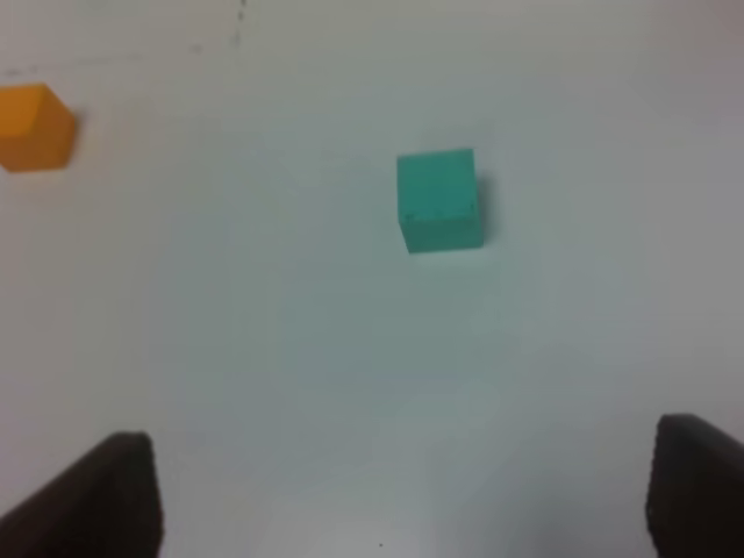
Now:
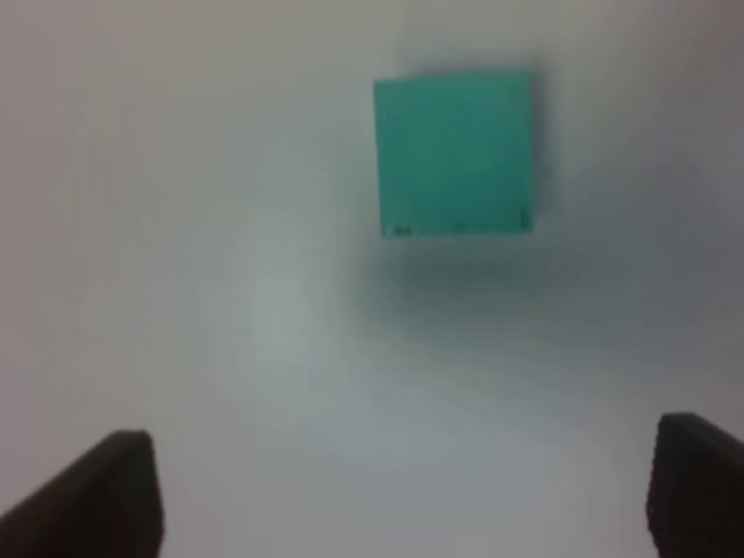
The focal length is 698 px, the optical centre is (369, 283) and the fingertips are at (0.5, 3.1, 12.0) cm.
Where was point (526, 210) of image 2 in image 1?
[475, 203]
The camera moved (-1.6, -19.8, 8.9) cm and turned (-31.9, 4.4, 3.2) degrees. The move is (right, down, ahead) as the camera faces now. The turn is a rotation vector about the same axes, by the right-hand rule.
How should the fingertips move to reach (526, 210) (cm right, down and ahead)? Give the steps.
In image 1: (475, 203)
Lens distortion: small
With the camera's turn undone = (475, 203) rotated by (31.9, -4.4, -3.2) degrees = (421, -274)
Parallax in y = -274 − 210 = -484 px
Pixels from centre = -274 − 283 = -557 px
Depth = (focal length × move down − pixels from centre × move ahead) / parallax = (698 × (-19.8) − (-557) × 8.9) / (-484) = (-13820.4 − (-4957.3)) / (-484) = -8863.1 / (-484) = 18.3 cm
Right of the camera = (x − centre x) × depth / focal length = (526 − 369) × 18.3 / 698 = 4.1 cm
Down from the camera = (y − centre y) × depth / focal length = (210 − 283) × 18.3 / 698 = -1.9 cm
Offset = (right, down, depth) − fingertips = (4.1, -1.9, 18.3) − (0.5, 3.1, 12.0) = (3.6, -5.0, 6.3) cm
Is that point where the fingertips would close? no
